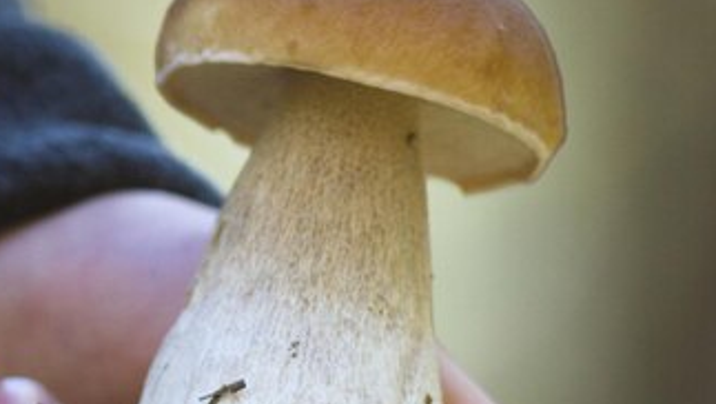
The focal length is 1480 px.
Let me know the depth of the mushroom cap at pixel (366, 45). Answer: about 0.220 meters
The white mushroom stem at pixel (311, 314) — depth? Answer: about 0.236 meters
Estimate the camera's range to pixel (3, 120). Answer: about 0.302 meters
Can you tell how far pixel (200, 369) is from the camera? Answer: about 0.232 meters
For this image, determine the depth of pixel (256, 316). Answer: about 0.236 meters
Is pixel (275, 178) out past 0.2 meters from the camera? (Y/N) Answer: Y
